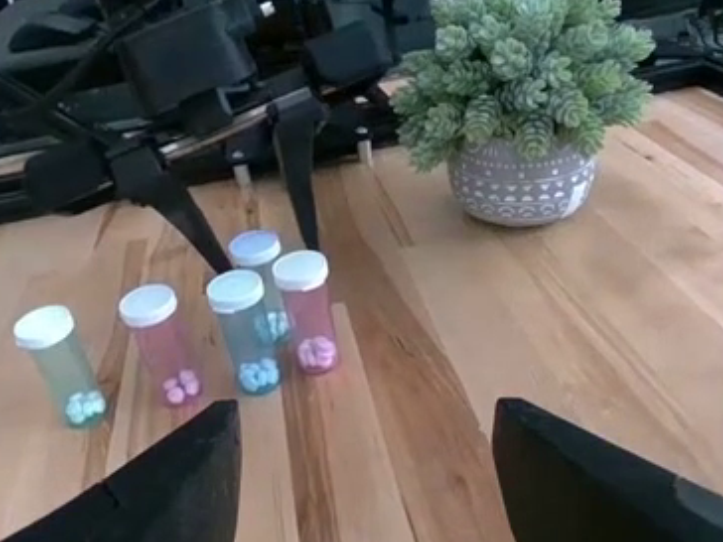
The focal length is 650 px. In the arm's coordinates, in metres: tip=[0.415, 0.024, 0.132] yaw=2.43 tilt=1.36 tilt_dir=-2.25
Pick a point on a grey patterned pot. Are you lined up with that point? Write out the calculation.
Grey patterned pot: at (513, 191)
Spot straight below the gripper: below the picture
Gap right in the picture ≈ 0.094 m
Gap up in the picture ≈ 0.288 m
Picture right, in the arm's axes = (cos(yaw), sin(yaw)) = (cos(2.43), sin(2.43)) = (-0.757, 0.653)
Picture up, in the arm's axes = (-sin(yaw), cos(yaw)) = (-0.653, -0.757)
Move = gap right × picture right + gap up × picture up = 0.094 × (-0.757, 0.653) + 0.288 × (-0.653, -0.757) = (-0.259, -0.157) m
New position = tip + move = (0.415, 0.024) + (-0.259, -0.157) = (0.156, -0.133) m
Distance to move = √((-0.259)² + (-0.157)²) = 0.303 m
Lined up (within 0.02 m)? 0.303 ≥ 0.02, so no
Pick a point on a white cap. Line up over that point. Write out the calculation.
White cap: at (147, 306)
Spot straight below the gripper: below the picture
Gap right in the picture ≈ -0.104 m
Gap up in the picture ≈ 0.174 m
Picture right, in the arm's axes = (cos(yaw), sin(yaw)) = (cos(2.43), sin(2.43)) = (-0.757, 0.653)
Picture up, in the arm's axes = (-sin(yaw), cos(yaw)) = (-0.653, -0.757)
Move = gap right × picture right + gap up × picture up = -0.104 × (-0.757, 0.653) + 0.174 × (-0.653, -0.757) = (-0.035, -0.200) m
New position = tip + move = (0.415, 0.024) + (-0.035, -0.200) = (0.380, -0.176) m
Distance to move = √((-0.035)² + (-0.200)²) = 0.203 m
Already lined up (within 0.02 m)? 0.203 ≥ 0.02, so no
